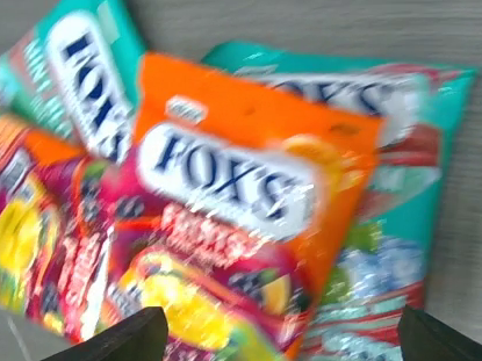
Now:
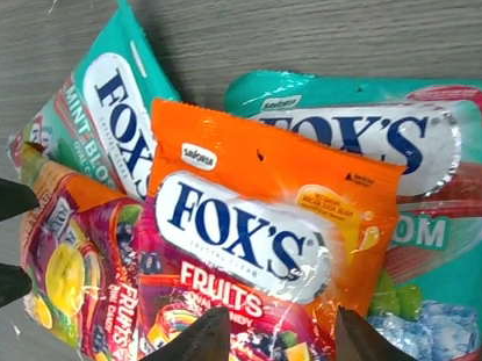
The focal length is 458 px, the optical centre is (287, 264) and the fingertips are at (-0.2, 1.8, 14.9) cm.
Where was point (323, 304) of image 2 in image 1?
[305, 239]
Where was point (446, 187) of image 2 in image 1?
[402, 142]
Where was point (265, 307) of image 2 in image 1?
[247, 245]
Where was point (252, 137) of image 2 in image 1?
[243, 93]
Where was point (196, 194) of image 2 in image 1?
[184, 142]
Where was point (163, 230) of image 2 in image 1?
[147, 176]
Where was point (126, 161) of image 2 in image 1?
[90, 120]
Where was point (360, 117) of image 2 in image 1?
[333, 82]
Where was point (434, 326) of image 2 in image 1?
[390, 259]
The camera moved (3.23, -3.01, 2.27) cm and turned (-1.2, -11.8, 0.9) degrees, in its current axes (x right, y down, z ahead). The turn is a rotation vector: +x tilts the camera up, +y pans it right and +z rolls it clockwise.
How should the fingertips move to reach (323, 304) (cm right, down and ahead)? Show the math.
Same point in image 1: (305, 239)
Lens distortion: small
Corrected for the turn = (305, 239) rotated by (1.2, 11.8, -0.9) degrees = (401, 227)
Parallax in x = 401 - 323 = 78 px
Pixels from centre = 401 - 287 = 114 px
Depth = (focal length * move right - pixels from centre * move ahead) / parallax = (458 * 3.23 - 114 * 2.27) / 78 = (1479.34 - 258.78) / 78 = 1220.56 / 78 = 15.6 cm
Right of the camera = (x - centre x) * depth / focal length = (323 - 287) * 15.6 / 458 = 1.2 cm
Down from the camera = (y - centre y) * depth / focal length = (304 - 264) * 15.6 / 458 = 1.4 cm
Offset = (right, down, depth) - fingertips = (1.2, 1.4, 15.6) - (-0.2, 1.8, 14.9) = (1.4, -0.4, 0.7) cm
Between the fingers? maybe
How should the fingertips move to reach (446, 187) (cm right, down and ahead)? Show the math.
Same point in image 1: (402, 142)
Lens distortion: small
Corrected for the turn = (402, 142) rotated by (1.2, 11.8, -0.9) degrees = (508, 119)
Parallax in y = 119 - 187 = -68 px
Pixels from centre = 119 - 264 = -145 px
Depth = (focal length * move down - pixels from centre * move ahead) / parallax = (458 * (-3.01) - (-145) * 2.27) / (-68) = (-1378.58 - (-329.15)) / (-68) = -1049.43 / (-68) = 15.4 cm
Right of the camera = (x - centre x) * depth / focal length = (446 - 287) * 15.4 / 458 = 5.3 cm
Down from the camera = (y - centre y) * depth / focal length = (187 - 264) * 15.4 / 458 = -2.6 cm
Offset = (right, down, depth) - fingertips = (5.3, -2.6, 15.4) - (-0.2, 1.8, 14.9) = (5.5, -4.4, 0.5) cm
Between the fingers? no
